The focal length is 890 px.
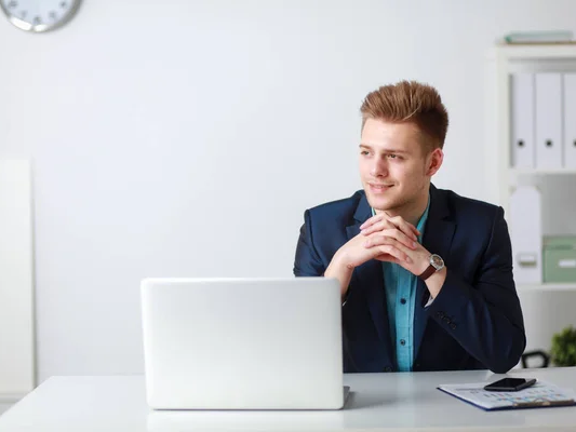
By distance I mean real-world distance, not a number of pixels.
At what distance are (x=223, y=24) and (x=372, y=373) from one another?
6.74 ft

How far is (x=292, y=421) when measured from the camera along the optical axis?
5.21 ft

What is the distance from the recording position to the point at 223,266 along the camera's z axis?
12.3 ft

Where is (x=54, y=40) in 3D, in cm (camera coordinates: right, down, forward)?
(-97, -73, 370)

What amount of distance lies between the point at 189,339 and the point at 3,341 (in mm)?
2294

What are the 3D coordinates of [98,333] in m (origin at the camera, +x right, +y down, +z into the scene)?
(-0.80, 0.49, 3.75)

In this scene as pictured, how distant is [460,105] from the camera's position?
3724 millimetres

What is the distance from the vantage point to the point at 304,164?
3.73 metres

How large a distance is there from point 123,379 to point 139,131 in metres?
1.85

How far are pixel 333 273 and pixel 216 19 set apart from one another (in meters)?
1.89

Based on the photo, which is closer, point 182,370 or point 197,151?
point 182,370

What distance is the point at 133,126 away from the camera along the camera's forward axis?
3.72 m

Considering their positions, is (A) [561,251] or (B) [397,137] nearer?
(B) [397,137]

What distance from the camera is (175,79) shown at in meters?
3.71

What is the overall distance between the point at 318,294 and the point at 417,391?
1.15 feet

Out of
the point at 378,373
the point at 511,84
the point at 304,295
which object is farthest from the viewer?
the point at 511,84

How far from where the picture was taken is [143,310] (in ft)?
5.55

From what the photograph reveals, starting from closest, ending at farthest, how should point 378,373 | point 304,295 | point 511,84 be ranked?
point 304,295
point 378,373
point 511,84

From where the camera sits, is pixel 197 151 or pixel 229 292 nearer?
pixel 229 292

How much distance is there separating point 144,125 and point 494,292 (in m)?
1.96

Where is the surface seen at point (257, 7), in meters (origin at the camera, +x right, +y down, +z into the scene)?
(-0.13, -0.87, 3.71)

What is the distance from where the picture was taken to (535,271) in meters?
3.47

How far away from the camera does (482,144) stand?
3727mm
